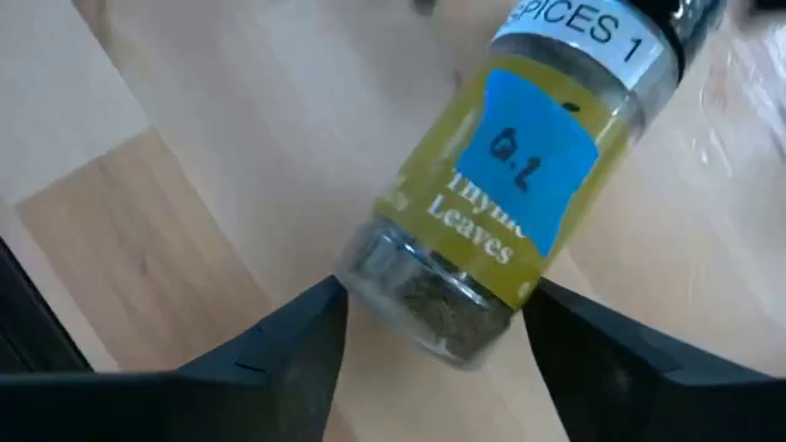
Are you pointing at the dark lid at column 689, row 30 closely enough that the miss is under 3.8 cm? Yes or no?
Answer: No.
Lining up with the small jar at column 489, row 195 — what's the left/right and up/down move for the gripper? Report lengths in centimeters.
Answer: 0.8 cm right, then 3.2 cm up.
